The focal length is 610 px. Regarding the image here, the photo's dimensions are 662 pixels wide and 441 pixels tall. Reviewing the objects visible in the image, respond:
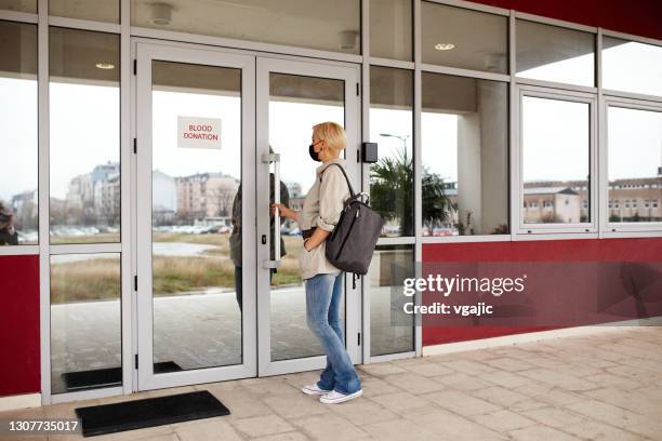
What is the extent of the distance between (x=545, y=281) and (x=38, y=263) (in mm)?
4058

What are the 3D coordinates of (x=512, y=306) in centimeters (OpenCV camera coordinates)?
(156, 74, 526)

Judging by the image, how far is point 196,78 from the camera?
3.94m

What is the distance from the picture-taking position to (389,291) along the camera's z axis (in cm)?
471

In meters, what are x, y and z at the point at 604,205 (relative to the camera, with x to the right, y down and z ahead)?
(2.57, -0.14, 5.75)

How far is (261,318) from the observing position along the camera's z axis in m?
4.12

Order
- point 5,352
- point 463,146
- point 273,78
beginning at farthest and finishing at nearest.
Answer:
1. point 463,146
2. point 273,78
3. point 5,352

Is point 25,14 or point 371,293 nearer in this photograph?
point 25,14

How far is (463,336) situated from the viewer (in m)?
5.03

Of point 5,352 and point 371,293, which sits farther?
point 371,293

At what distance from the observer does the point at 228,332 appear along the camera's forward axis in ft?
13.3

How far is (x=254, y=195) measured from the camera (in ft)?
13.4

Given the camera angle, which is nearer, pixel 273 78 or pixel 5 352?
pixel 5 352

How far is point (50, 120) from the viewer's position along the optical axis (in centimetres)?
356

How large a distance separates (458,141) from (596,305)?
218 centimetres

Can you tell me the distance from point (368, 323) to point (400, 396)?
34.0 inches

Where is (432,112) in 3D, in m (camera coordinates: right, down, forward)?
(0.81, -0.86, 4.89)

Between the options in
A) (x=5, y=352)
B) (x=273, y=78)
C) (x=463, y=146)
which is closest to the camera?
(x=5, y=352)

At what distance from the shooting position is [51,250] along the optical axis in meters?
3.54

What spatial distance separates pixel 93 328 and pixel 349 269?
1604 millimetres

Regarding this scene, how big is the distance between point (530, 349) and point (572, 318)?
79cm

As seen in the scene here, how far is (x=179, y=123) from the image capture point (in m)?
3.88

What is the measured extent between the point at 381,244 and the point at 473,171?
3.58 feet
